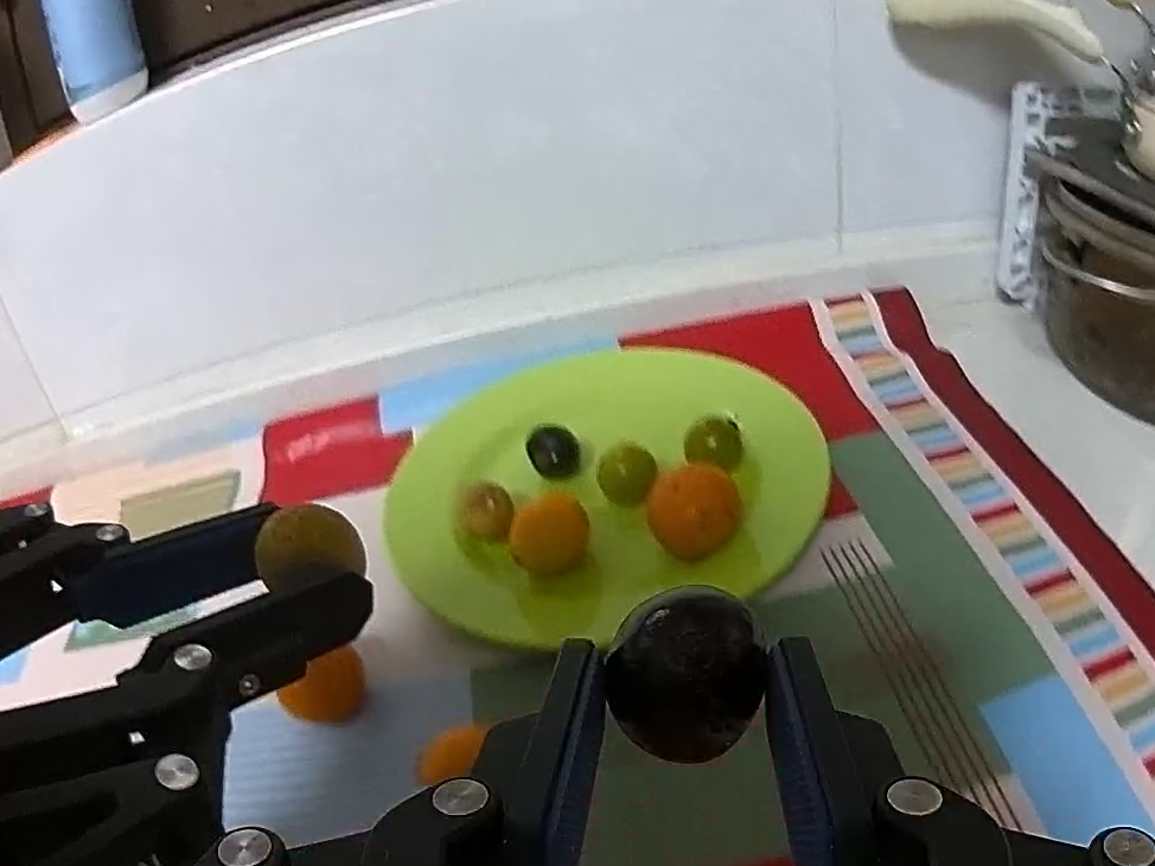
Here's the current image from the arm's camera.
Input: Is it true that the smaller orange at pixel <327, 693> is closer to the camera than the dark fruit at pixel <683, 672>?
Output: no
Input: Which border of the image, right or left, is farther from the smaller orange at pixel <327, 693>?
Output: right
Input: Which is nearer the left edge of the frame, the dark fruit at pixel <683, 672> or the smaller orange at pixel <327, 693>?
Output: the smaller orange
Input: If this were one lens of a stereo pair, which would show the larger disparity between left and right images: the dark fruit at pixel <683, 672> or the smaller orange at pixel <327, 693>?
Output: the dark fruit
